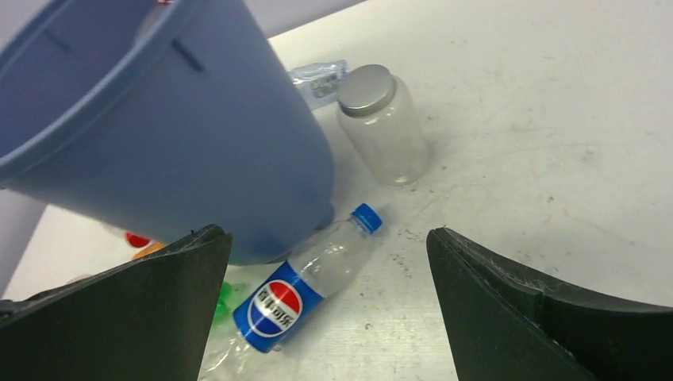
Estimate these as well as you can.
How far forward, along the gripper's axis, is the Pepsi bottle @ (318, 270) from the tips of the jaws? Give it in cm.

7.3cm

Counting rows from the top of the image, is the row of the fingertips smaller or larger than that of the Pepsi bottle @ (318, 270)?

smaller

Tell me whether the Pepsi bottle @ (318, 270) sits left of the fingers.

yes

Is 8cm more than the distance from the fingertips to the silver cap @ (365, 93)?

no

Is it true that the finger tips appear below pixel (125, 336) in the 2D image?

no

